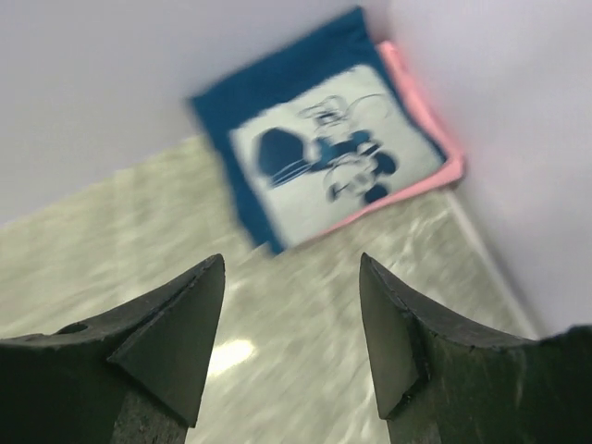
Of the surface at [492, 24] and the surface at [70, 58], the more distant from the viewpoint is the surface at [70, 58].
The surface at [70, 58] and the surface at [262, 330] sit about 303 mm from each other.
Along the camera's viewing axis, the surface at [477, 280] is 374 mm out.
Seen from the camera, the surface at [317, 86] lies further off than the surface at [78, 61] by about 109 mm.
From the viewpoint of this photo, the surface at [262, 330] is 386 mm away.
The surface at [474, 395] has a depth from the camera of 54 mm.
